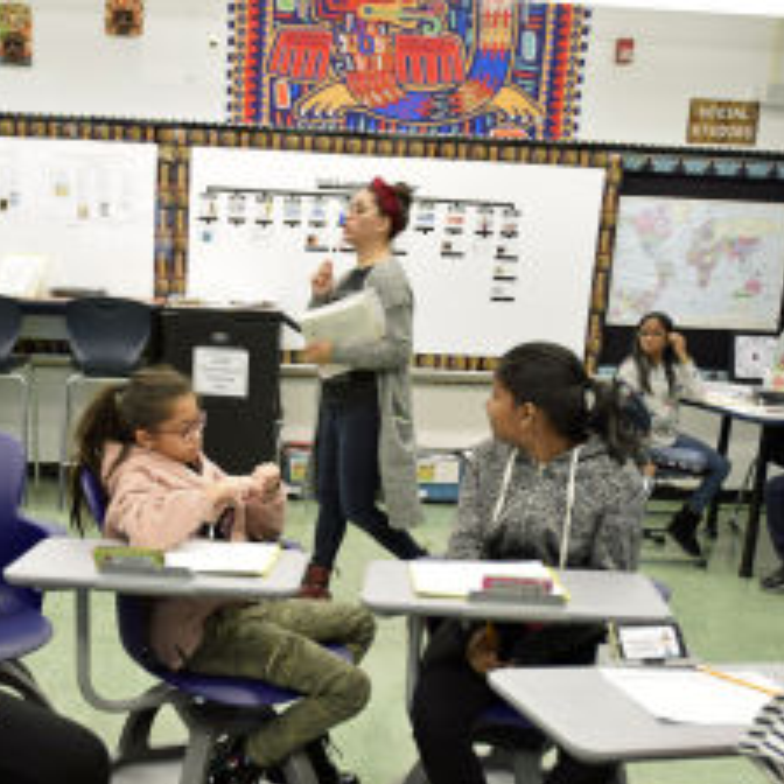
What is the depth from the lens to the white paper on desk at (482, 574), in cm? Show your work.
Opposite edges: (409, 577), (560, 580)
Real size across the line of sight ~ 29.1 cm
Size in pixels = sqrt((560 - 409)**2 + (580 - 577)**2) = 151 px
Focal length ~ 1150 px
Depth = focal length * real size / size in pixels = 1150 * 29.1 / 151 = 221.6 cm
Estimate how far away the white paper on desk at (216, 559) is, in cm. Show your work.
Opposite edges: (163, 556), (278, 560)
Real size across the line of sight ~ 22.7 cm
Size in pixels = sqrt((278 - 163)**2 + (560 - 556)**2) = 115 px
Depth = focal length * real size / size in pixels = 1150 * 22.7 / 115 = 227.0 cm
